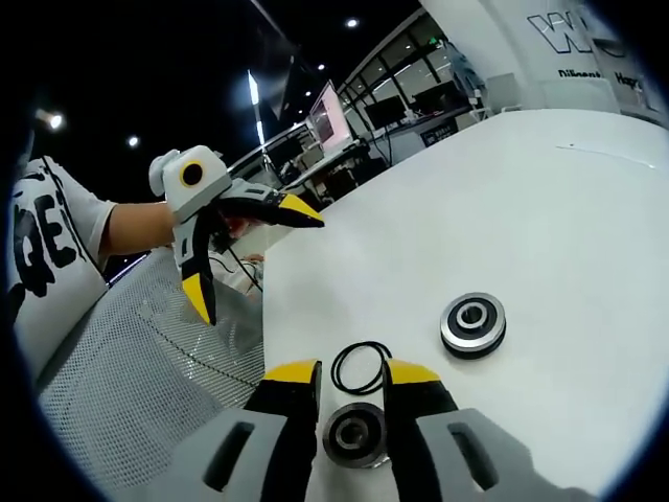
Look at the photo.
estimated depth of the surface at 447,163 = 16.7 inches.
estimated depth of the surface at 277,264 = 17.6 inches.
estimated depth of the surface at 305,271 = 13.4 inches.
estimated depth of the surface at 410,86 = 103.1 inches.
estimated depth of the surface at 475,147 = 16.9 inches.
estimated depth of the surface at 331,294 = 9.9 inches.
